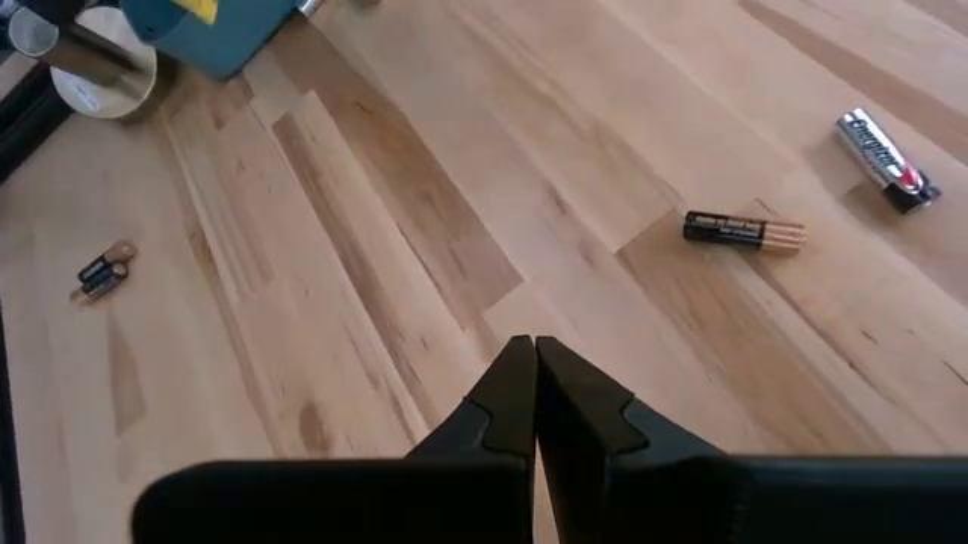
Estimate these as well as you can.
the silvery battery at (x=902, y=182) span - 0.051 metres
